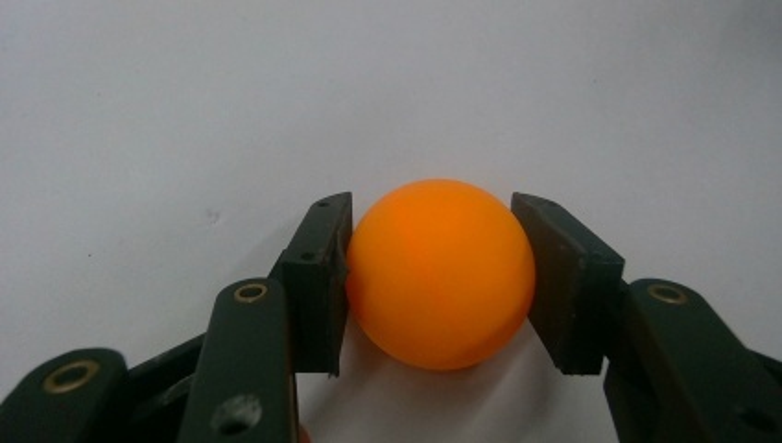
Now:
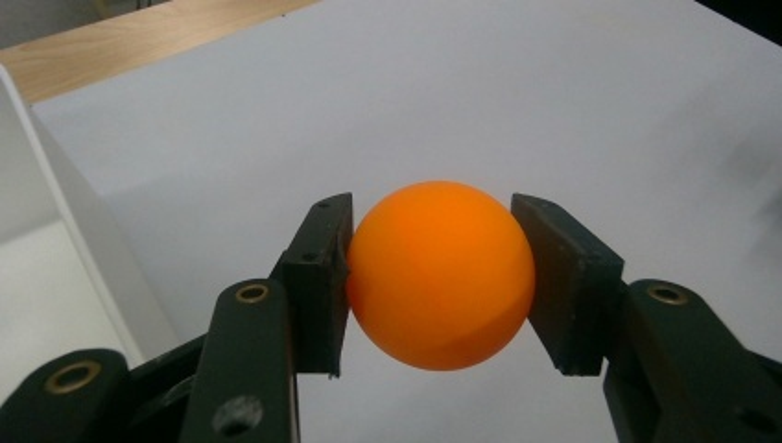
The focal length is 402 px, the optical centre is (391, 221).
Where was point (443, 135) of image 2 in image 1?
[161, 65]
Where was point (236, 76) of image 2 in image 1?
out of view
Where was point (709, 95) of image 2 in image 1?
out of view
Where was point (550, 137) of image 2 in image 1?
[387, 33]
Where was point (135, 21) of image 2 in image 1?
out of view
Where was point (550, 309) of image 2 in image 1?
on the gripper
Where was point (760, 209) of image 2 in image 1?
out of view
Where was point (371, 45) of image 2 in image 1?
out of view
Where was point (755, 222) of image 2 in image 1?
out of view
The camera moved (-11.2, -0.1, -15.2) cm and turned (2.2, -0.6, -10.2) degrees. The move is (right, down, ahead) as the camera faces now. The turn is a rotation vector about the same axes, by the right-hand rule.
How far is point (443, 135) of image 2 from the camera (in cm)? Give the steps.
In image 1: (161, 65)
Lens distortion: small
With the camera's turn undone = (161, 65) rotated by (-2.2, 0.6, 10.2) degrees = (199, 46)
Parallax in x = 199 - 443 = -244 px
Pixels from centre = 199 - 391 = -192 px
Depth = (focal length * move right - pixels from centre * move ahead) / parallax = (402 * (-11.2) - (-192) * (-15.2)) / (-244) = (-4502.4 - 2918.4) / (-244) = -7420.8 / (-244) = 30.4 cm
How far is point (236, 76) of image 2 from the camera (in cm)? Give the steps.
In image 1: out of view, so can't triangulate
Depth: about 31.5 cm
